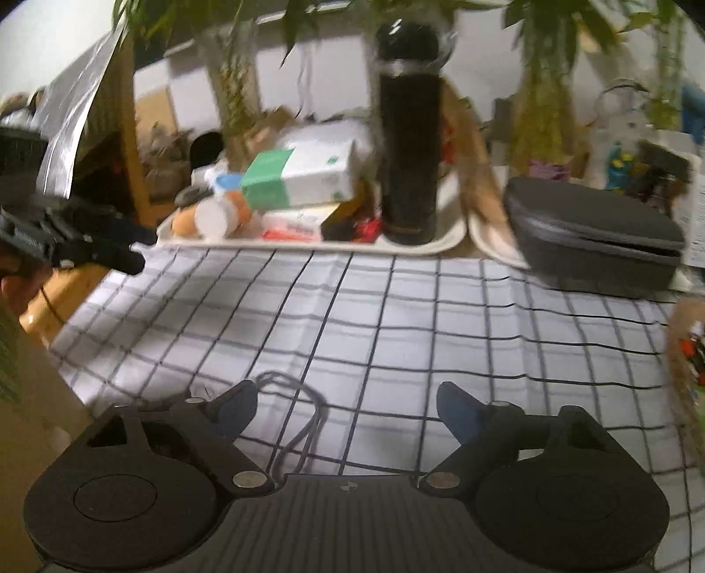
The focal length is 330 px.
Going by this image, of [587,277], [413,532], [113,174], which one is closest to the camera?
[413,532]

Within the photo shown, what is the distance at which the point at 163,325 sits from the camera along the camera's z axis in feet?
0.995

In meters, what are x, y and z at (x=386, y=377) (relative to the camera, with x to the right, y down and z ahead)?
(0.028, 0.053, 0.240)

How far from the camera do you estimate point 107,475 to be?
0.152ft

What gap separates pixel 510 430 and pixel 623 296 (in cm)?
32.4

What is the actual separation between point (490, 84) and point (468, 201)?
64.1 centimetres

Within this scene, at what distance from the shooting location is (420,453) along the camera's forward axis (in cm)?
19.2

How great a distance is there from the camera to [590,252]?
0.774 feet

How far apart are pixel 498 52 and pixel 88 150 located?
1.033 m

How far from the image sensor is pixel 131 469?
0.051 meters

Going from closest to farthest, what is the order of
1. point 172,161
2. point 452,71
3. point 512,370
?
1. point 512,370
2. point 452,71
3. point 172,161

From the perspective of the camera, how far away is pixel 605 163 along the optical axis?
34.4 centimetres

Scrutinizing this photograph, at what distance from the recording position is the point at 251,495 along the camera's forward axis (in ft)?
0.174

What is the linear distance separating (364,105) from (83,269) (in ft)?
2.831

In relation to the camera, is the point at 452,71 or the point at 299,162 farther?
the point at 452,71

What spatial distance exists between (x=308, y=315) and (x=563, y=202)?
11.03 inches

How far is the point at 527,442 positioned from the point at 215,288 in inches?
13.17

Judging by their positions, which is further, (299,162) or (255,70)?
(255,70)

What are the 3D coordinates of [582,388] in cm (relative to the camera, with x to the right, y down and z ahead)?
(18.1, 6.4, 20.4)

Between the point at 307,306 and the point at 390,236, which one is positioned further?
the point at 390,236

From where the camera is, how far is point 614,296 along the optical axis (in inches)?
10.54

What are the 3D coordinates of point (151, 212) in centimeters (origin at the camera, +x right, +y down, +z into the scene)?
(-48.0, -22.8, 67.7)

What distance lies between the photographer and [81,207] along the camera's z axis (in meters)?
0.219
